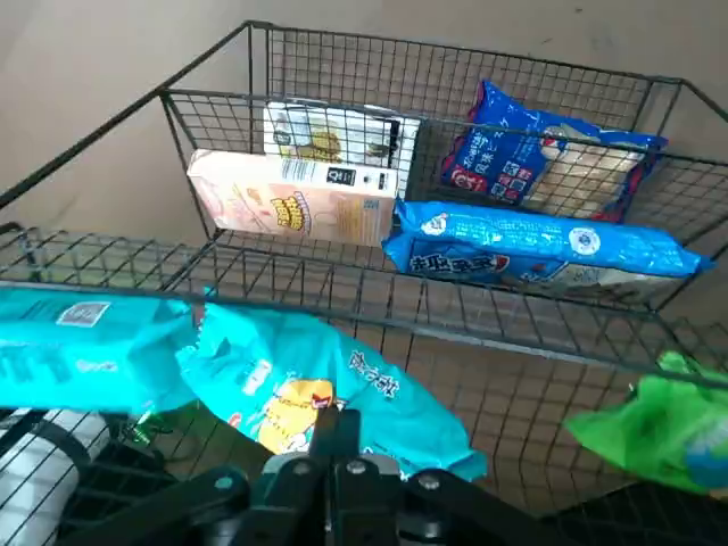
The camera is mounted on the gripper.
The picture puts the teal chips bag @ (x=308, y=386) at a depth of 15.7 cm.
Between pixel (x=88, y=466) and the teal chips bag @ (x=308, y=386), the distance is 50.7 cm.
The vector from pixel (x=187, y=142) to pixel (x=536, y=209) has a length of 41.0 cm.
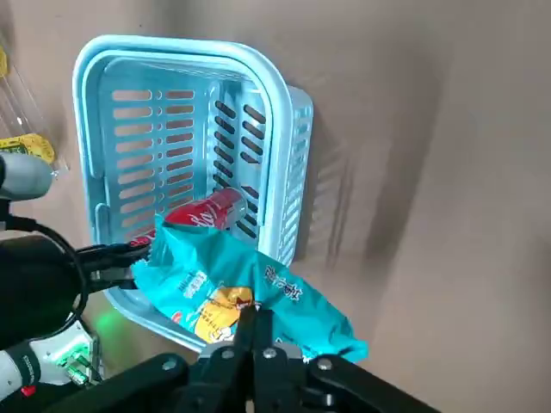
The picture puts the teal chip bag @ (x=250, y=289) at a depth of 15.7 cm.
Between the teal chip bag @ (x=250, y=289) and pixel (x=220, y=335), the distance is 2.4 cm.
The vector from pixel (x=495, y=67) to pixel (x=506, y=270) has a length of 22.6 cm.
